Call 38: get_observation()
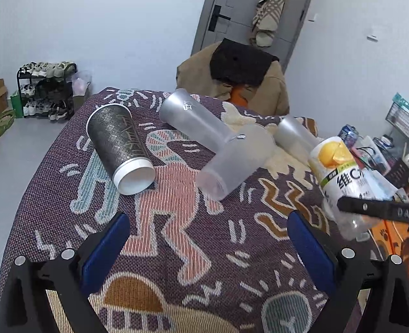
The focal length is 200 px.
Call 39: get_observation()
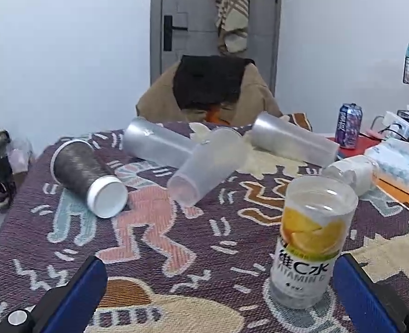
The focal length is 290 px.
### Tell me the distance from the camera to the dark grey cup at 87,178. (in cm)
38.8 cm

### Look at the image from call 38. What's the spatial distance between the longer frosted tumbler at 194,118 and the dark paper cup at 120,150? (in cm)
17.9 cm

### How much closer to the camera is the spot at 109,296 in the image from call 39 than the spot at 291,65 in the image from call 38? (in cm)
126.2 cm

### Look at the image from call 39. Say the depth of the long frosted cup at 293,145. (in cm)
58.8 cm

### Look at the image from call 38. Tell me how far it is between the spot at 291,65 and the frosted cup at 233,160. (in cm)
170.7 cm

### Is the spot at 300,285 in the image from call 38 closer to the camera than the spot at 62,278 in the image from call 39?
Yes

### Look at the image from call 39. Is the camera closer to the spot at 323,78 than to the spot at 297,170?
No

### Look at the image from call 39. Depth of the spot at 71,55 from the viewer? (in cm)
158.6 cm

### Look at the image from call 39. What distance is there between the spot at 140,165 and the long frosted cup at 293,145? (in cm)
32.3 cm

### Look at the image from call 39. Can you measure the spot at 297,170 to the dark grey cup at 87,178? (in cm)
39.6 cm

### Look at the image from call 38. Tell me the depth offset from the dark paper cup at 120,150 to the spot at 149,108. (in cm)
19.3 cm

